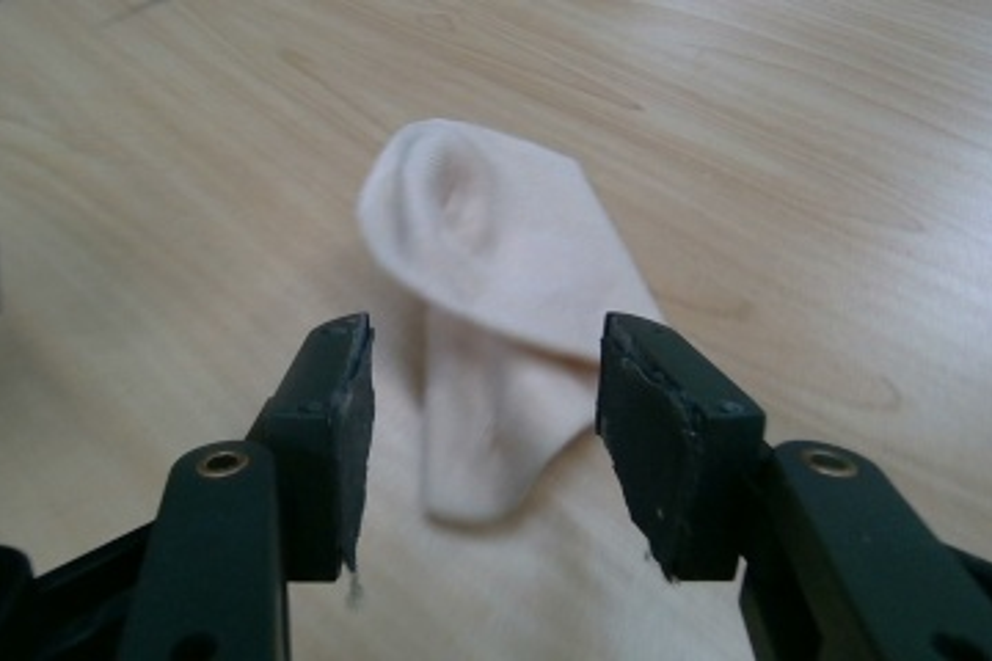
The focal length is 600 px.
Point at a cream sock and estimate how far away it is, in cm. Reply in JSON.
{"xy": [491, 235], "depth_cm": 16.0}
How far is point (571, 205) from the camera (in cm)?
17.9
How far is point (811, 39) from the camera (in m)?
0.238
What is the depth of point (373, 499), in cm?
14.8
